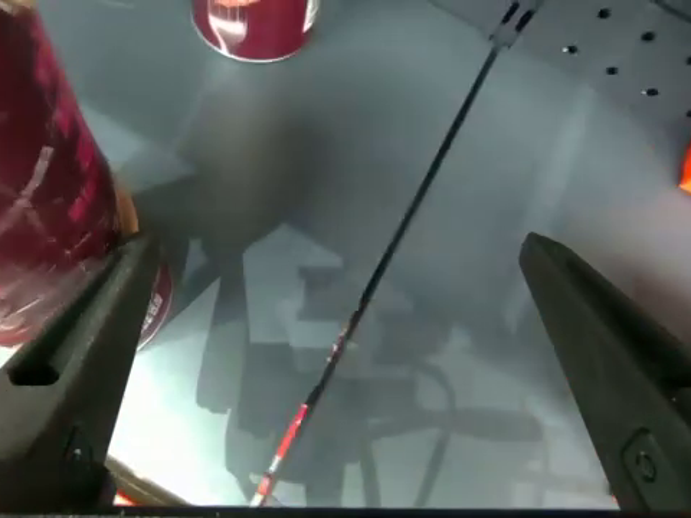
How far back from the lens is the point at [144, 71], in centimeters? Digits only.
24.4
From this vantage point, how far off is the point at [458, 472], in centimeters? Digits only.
20.6
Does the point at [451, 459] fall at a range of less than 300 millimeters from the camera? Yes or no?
yes
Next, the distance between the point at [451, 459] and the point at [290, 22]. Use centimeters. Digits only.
22.3
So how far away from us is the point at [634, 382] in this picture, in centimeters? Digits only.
8.6
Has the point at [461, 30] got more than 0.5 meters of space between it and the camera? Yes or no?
no
